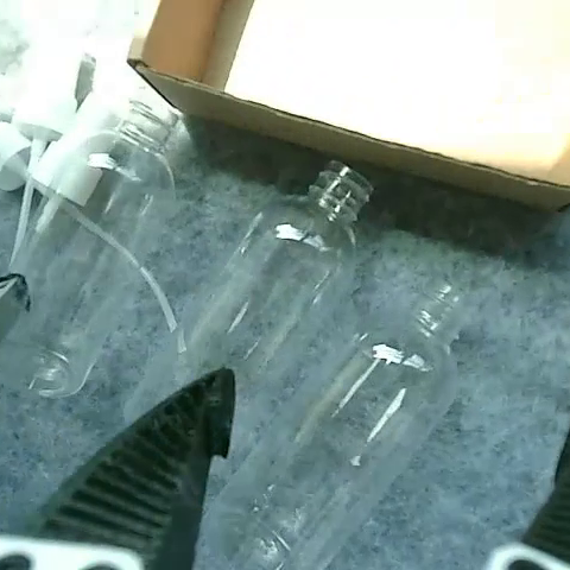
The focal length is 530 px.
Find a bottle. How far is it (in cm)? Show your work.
Location: (310, 481)
Endpoints: (292, 397), (396, 476)
Span in pixels = sqrt((396 - 292)^2 + (476 - 397)^2) = 131 px
Physical span ≈ 4.6 cm
Depth = focal length * physical span / span in pixels = 530 * 4.6 / 131 = 18.6 cm
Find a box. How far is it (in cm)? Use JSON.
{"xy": [508, 100], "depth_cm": 18.9}
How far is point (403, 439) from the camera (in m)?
0.191
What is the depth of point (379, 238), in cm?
19.7
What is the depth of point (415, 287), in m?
0.193
